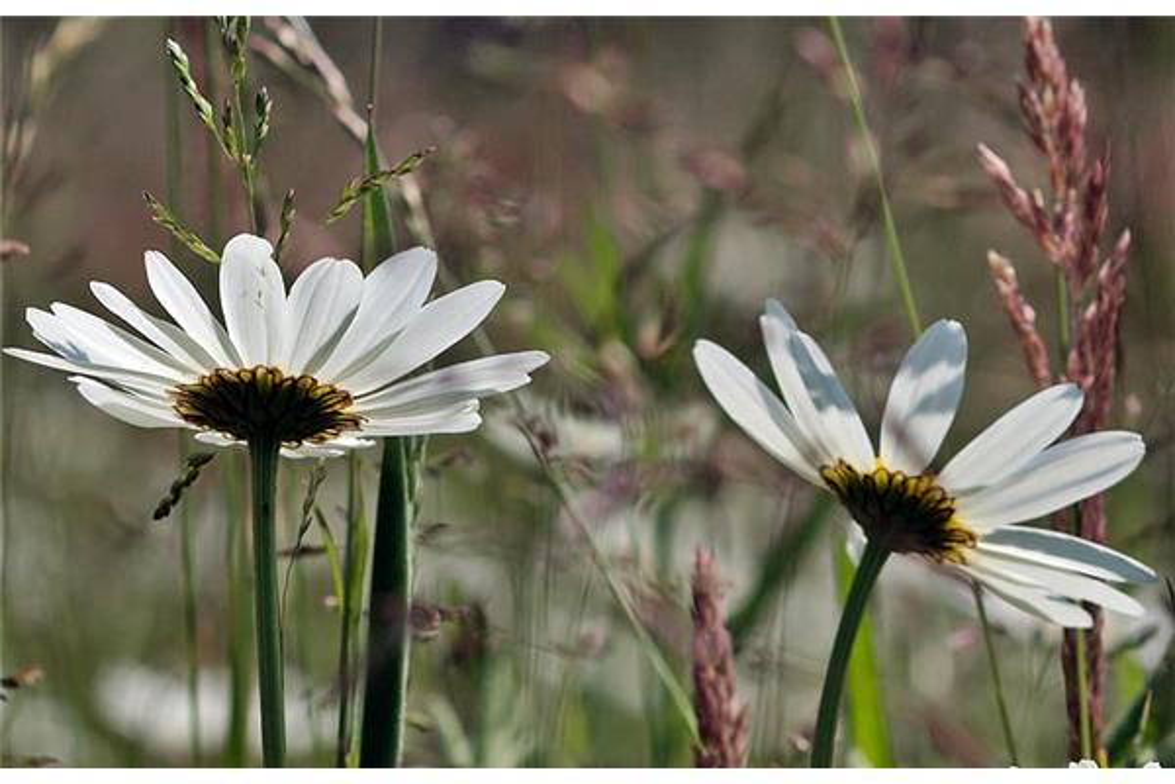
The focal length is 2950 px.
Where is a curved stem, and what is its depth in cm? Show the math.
Pixel: (269, 600)
Edges: (261, 440), (273, 765)
Size in pixels = sqrt((273 - 261)**2 + (765 - 440)**2) = 325 px
Real size ~ 2.7 cm
Distance = focal length * real size / size in pixels = 2950 * 2.7 / 325 = 24.5 cm
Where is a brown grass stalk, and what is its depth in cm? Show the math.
Pixel: (1080, 291)
Edges: (1044, 20), (1097, 749)
Size in pixels = sqrt((1097 - 1044)**2 + (749 - 20)**2) = 731 px
Real size ~ 7.4 cm
Distance = focal length * real size / size in pixels = 2950 * 7.4 / 731 = 29.9 cm
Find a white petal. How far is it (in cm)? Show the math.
Pixel: (457, 383)
Edges: (357, 408), (549, 359)
Size in pixels = sqrt((549 - 357)**2 + (408 - 359)**2) = 198 px
Real size ~ 1.7 cm
Distance = focal length * real size / size in pixels = 2950 * 1.7 / 198 = 25.3 cm
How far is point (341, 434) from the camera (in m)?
0.26
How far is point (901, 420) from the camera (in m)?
0.27
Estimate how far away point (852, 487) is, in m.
0.27
